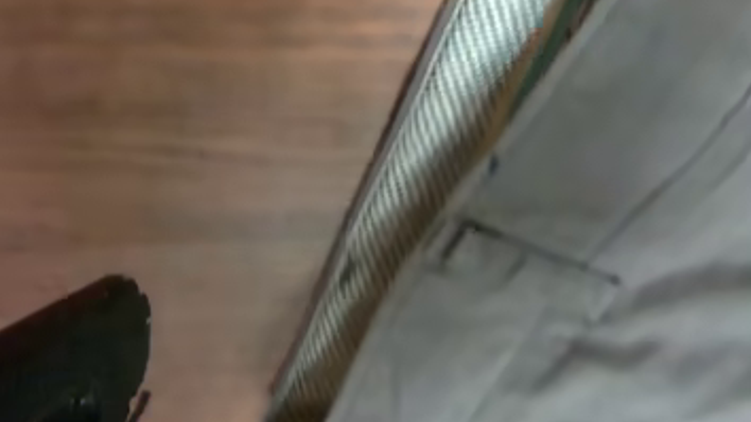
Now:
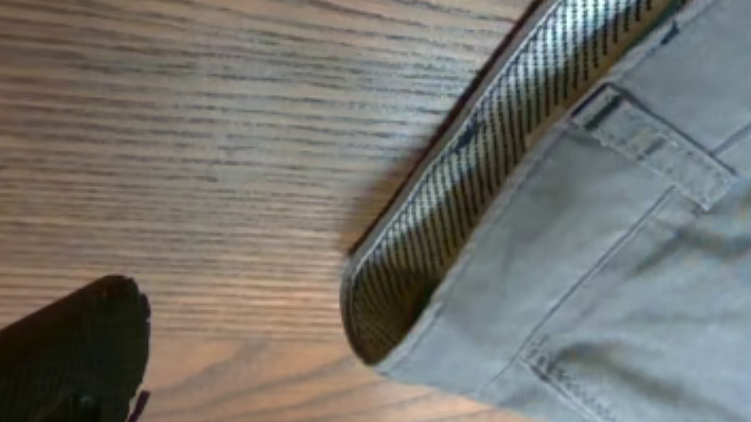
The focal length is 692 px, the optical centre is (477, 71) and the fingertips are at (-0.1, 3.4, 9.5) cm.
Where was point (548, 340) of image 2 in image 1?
out of view
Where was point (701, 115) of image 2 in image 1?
[556, 233]
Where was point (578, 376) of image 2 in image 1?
out of view
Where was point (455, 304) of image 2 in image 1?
out of view
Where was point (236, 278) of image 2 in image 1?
out of view
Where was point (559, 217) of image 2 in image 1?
[438, 345]
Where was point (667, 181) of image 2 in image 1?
[542, 298]
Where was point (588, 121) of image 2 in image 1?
[441, 253]
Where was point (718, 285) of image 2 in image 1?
[621, 395]
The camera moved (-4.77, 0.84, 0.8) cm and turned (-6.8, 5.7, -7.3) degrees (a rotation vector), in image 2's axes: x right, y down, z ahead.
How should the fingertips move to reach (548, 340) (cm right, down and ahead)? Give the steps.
In image 1: out of view, so can't triangulate
Estimated depth: about 16.5 cm
Right of the camera = (x - centre x) * depth / focal length = (548 - 477) * 16.5 / 692 = 1.7 cm
Down from the camera = (y - centre y) * depth / focal length = (340 - 71) * 16.5 / 692 = 6.4 cm
Offset = (right, down, depth) - fingertips = (1.7, 6.4, 16.5) - (-0.1, 3.4, 9.5) = (1.8, 3.0, 7.0) cm
Would closing now pinch that exact spot? no
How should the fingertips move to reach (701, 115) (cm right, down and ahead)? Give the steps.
In image 1: (556, 233)
Lens distortion: small
With the camera's turn undone = (556, 233) rotated by (6.8, -5.7, 7.3) degrees = (471, 152)
Shift in x = 471 - 701 = -230 px
Pixels from centre = 471 - 477 = -6 px
Depth = (focal length * move right - pixels from centre * move ahead) / shift = (692 * (-4.77) - (-6) * 0.8) / (-230) = (-3300.84 - (-4.8)) / (-230) = -3296.04 / (-230) = 14.3 cm
Right of the camera = (x - centre x) * depth / focal length = (701 - 477) * 14.3 / 692 = 4.6 cm
Down from the camera = (y - centre y) * depth / focal length = (115 - 71) * 14.3 / 692 = 0.9 cm
Offset = (right, down, depth) - fingertips = (4.6, 0.9, 14.3) - (-0.1, 3.4, 9.5) = (4.7, -2.5, 4.8) cm
Would closing now pinch that exact spot? no
